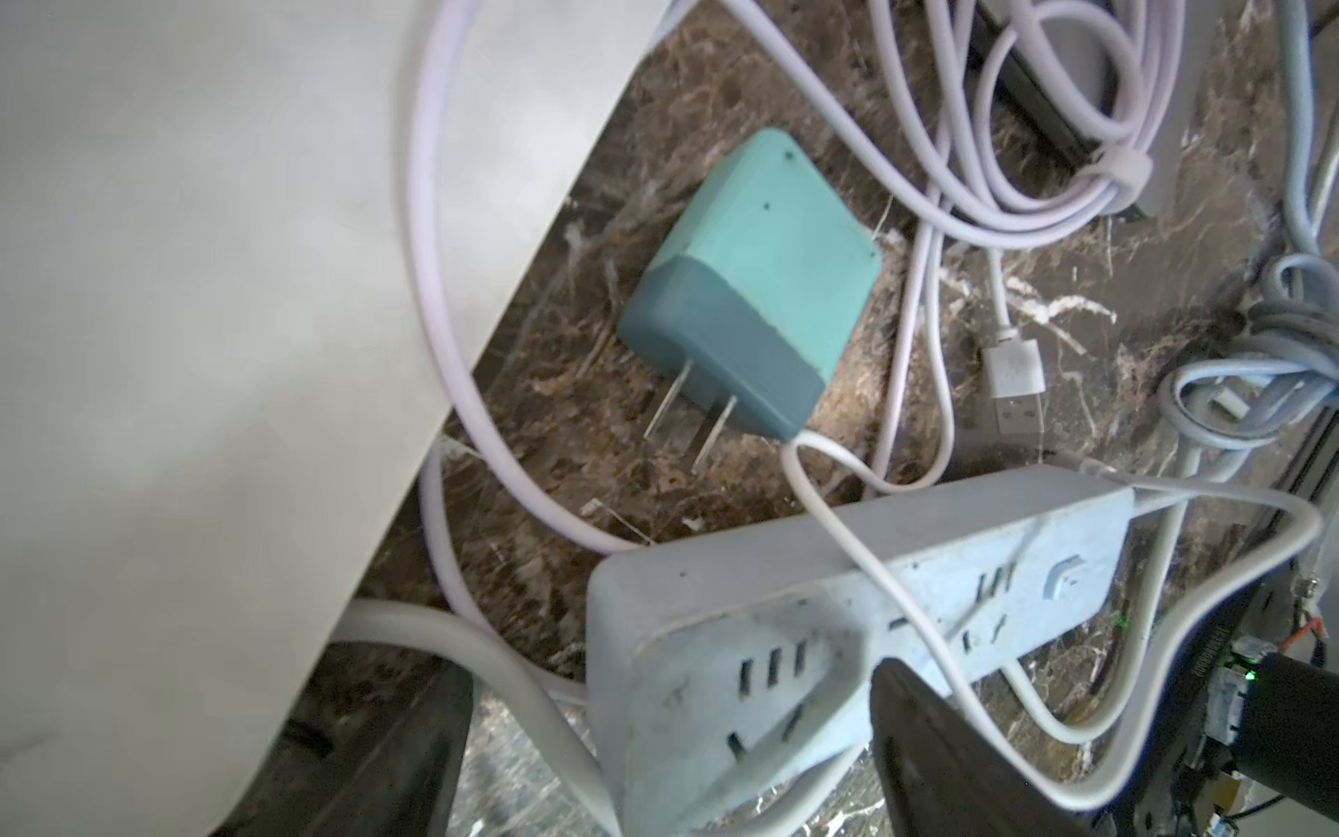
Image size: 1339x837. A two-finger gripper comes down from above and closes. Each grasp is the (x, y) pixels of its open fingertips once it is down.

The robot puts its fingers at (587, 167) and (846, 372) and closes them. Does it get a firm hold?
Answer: Yes

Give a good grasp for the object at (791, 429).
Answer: [[715, 109], [737, 479]]

